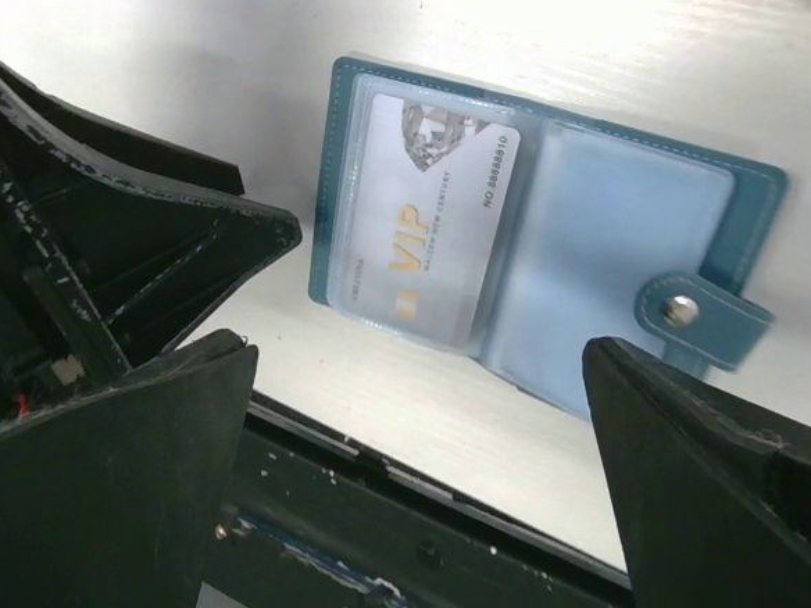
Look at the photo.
With pixel columns counted from the left edge, is the teal card holder at pixel [615, 243]'s column minus the centre column negative or positive? Answer in JSON.
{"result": "positive"}
If you moved each item into the custom-cut foam slot meant for the other, which would refuse to go in, the silvery credit card at pixel [436, 153] or the teal card holder at pixel [615, 243]? Answer in JSON.
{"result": "the teal card holder"}
